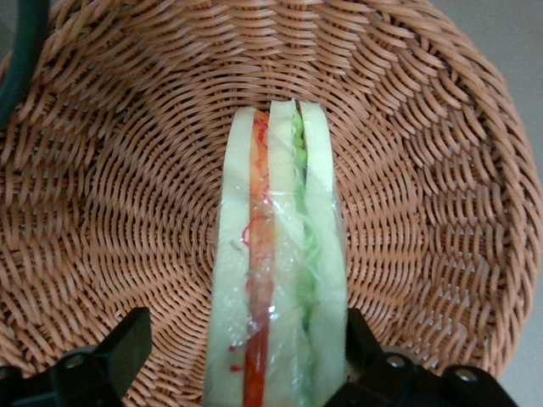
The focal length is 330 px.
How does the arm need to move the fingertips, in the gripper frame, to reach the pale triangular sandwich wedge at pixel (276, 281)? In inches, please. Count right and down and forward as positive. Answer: (0.5, -1.2, -1.4)
